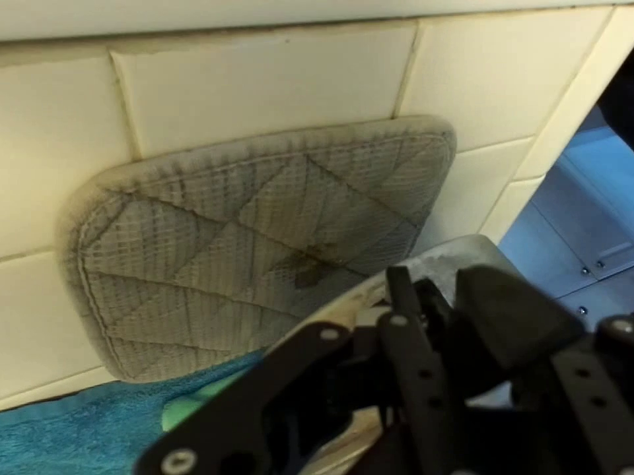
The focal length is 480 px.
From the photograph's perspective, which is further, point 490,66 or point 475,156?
point 475,156

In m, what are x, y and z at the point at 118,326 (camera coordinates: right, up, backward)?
(-0.094, -0.042, -0.238)

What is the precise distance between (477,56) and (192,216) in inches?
5.54

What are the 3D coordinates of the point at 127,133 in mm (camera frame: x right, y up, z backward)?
(-64, 36, -171)

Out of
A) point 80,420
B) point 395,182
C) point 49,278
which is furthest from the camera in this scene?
point 80,420

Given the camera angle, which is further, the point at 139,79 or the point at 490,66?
the point at 490,66

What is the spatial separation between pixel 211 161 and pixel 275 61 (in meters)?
0.04

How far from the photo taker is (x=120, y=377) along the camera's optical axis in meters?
0.28

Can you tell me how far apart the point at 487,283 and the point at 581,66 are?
0.563 feet

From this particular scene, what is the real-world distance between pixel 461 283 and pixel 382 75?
93mm

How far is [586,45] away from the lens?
0.772ft

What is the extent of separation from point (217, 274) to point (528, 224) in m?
1.79

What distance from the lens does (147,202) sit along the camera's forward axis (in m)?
0.18

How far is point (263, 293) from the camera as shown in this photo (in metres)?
0.27

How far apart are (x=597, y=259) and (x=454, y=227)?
166.7 cm

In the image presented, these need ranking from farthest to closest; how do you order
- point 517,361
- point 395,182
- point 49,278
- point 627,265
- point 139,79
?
point 627,265 → point 395,182 → point 49,278 → point 139,79 → point 517,361

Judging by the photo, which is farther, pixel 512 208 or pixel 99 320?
pixel 512 208

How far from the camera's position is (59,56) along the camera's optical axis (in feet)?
0.48

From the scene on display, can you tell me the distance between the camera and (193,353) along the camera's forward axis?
294 mm

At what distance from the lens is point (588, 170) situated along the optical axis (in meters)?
1.94

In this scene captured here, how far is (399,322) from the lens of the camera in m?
0.12

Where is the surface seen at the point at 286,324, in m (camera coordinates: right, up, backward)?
(-0.020, -0.057, -0.318)

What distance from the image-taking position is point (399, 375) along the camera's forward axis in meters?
0.10
